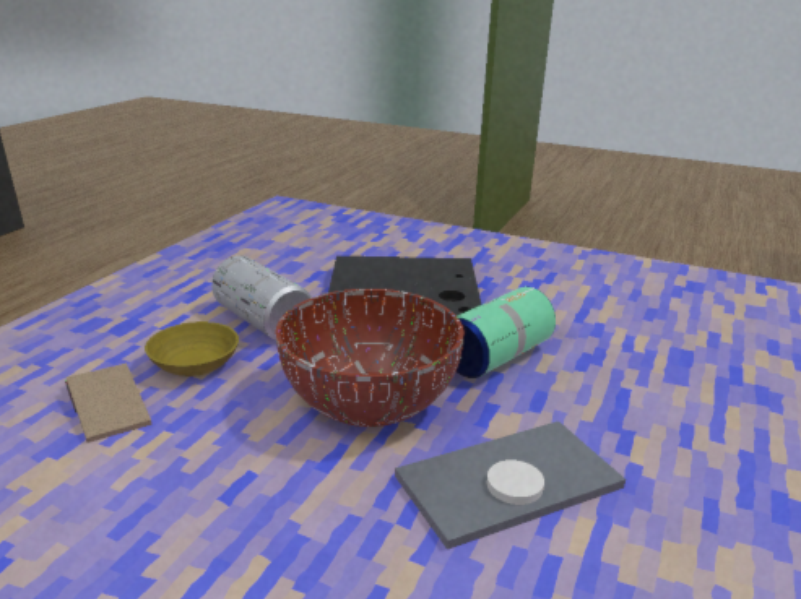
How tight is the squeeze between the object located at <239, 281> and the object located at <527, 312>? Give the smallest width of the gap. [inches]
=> 6.1 inches.
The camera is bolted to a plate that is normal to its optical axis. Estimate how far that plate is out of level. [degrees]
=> 65°.
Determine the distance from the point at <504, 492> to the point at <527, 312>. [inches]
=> 9.7 inches.
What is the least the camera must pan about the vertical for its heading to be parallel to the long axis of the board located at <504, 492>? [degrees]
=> 64°.
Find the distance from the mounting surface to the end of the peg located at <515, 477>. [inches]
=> 0.3 inches.
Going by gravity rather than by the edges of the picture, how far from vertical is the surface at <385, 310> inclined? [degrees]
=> 9°.
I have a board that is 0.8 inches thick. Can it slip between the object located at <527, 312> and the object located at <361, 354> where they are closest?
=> No.
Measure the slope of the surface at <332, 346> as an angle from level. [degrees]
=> 56°.
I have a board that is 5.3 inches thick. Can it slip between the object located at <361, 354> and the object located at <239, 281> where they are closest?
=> No.
